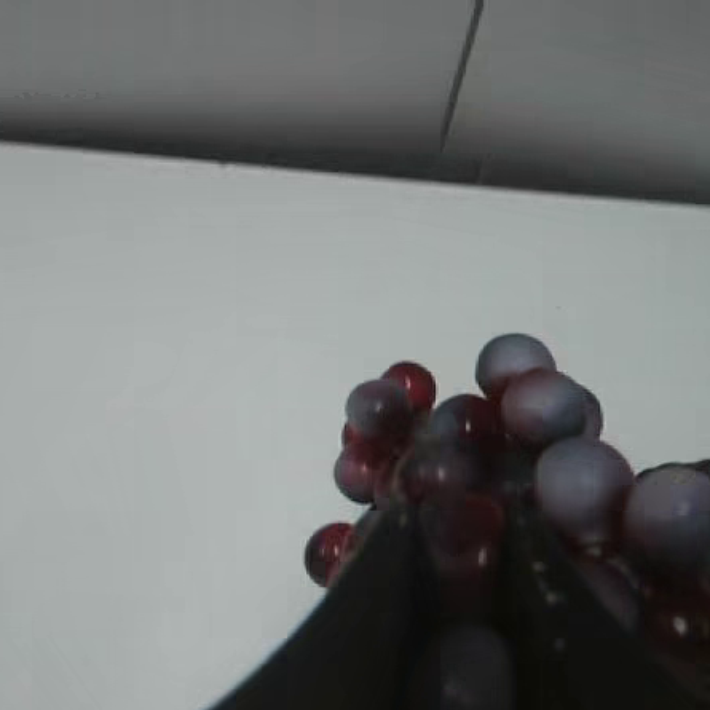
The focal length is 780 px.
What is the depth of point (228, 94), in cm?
47.7
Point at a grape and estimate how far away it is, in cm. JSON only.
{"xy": [683, 525], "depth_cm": 11.4}
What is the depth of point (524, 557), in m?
0.100
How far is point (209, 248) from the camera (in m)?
0.439
